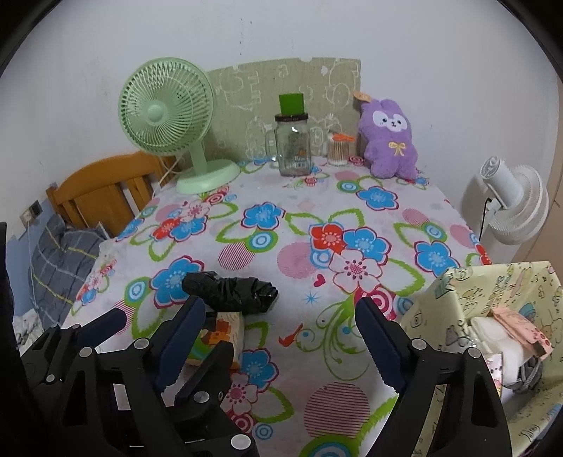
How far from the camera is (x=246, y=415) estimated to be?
5.62 inches

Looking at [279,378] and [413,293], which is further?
[413,293]

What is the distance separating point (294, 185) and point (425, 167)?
45.0 centimetres

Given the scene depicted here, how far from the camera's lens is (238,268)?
27.9cm

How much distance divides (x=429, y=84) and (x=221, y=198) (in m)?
0.636

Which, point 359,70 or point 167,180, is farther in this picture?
point 167,180

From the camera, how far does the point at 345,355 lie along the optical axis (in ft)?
0.586

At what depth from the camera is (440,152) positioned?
492 mm

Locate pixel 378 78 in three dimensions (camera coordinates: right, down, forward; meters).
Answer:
(0.253, -0.418, 0.398)

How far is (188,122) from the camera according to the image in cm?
33.3

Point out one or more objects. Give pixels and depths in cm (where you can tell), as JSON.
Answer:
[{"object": "bag", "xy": [231, 290], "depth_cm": 22.1}, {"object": "white fan", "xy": [510, 204]}, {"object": "pack", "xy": [218, 334], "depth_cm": 18.4}, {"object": "yellow patterned fabric bin", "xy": [492, 303]}]

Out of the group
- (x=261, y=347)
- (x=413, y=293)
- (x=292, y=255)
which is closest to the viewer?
(x=261, y=347)

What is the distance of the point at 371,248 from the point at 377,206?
0.111m

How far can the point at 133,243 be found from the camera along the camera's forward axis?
1.143 ft

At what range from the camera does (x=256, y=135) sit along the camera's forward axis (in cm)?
54.6

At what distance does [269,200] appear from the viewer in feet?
1.314

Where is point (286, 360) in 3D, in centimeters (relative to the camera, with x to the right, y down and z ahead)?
(0.6, 11.2, 18.3)

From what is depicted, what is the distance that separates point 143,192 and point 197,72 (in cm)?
51.9
